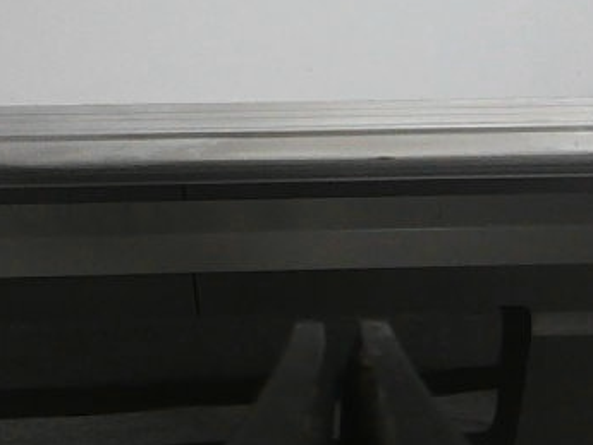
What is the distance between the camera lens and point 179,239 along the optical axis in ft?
0.865

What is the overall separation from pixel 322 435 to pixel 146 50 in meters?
0.181

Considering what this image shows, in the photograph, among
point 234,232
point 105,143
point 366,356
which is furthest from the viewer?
point 234,232

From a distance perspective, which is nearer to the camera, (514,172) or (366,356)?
(366,356)

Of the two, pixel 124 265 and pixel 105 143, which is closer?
pixel 105 143

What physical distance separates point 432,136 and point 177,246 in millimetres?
87

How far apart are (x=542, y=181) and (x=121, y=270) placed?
13.4 centimetres

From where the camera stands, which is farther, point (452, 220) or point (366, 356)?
point (452, 220)

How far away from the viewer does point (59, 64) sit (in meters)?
0.246

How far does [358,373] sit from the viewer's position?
0.326 ft

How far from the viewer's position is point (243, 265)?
276mm

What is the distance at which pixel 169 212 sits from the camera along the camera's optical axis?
253 millimetres

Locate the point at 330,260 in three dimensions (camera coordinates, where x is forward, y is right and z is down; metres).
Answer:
(0.275, 0.011, 0.012)

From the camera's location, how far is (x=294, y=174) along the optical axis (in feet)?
0.793

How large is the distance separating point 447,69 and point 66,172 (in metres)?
0.113

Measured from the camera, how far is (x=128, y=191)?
0.807 ft

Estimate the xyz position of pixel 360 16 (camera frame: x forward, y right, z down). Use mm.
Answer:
(245, 19, -61)

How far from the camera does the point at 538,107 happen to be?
0.790ft

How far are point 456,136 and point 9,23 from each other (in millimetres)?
133

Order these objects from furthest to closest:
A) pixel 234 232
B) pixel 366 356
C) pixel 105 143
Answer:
pixel 234 232, pixel 105 143, pixel 366 356

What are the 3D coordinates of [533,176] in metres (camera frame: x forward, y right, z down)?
(0.245, 0.069, -0.013)

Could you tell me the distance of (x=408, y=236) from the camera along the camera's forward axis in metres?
0.269

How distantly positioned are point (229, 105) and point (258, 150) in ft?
0.061
